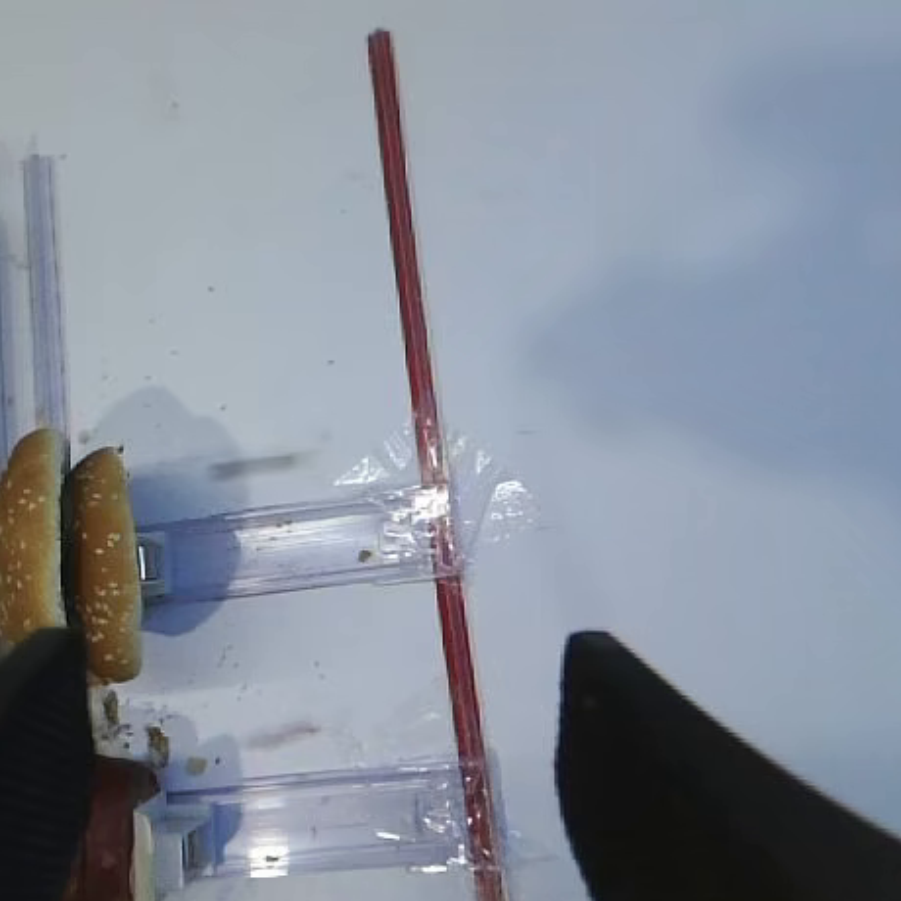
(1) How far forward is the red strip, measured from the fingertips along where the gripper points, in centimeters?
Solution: Still 21.1 cm.
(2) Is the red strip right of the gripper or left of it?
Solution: Right, I think.
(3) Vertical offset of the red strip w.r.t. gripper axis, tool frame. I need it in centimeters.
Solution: Target offset 16.4 cm down.
